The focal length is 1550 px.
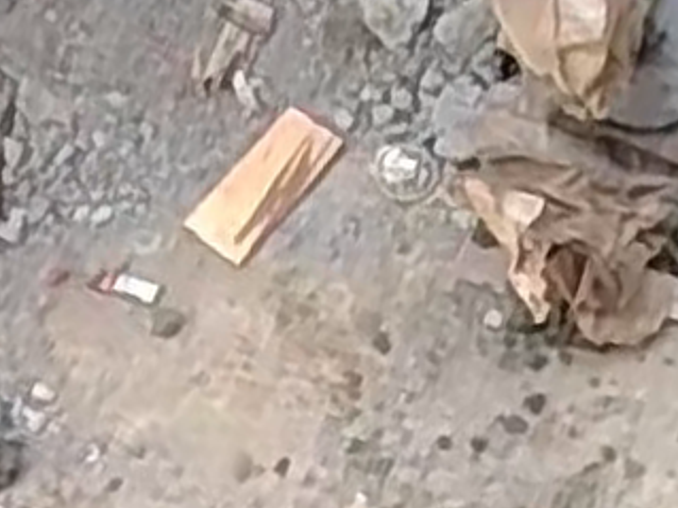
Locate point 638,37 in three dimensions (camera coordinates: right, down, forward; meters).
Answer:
(0.137, -0.100, 0.701)

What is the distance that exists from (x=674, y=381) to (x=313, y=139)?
21.8cm

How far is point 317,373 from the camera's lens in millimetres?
742

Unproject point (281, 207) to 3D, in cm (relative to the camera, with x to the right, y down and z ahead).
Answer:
(-2.8, -2.3, 77.6)

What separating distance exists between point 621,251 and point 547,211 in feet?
0.17

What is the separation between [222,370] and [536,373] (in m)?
0.15

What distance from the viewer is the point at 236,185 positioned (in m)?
0.78

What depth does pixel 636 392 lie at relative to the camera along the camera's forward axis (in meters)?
0.73

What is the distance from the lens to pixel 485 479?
2.344ft

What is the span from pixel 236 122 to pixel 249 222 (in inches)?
2.21

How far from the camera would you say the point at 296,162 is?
78.5cm

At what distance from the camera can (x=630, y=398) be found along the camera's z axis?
0.73 m

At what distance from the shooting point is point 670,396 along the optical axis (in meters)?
0.73

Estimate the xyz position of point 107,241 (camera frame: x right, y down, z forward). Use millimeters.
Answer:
(-113, -6, 775)

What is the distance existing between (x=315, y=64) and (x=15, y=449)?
0.24 metres

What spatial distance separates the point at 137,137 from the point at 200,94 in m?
0.04

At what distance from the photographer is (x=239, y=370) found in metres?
0.74

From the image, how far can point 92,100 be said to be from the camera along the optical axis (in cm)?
79.5

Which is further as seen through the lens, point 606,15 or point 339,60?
point 339,60

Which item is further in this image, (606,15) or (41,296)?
(41,296)
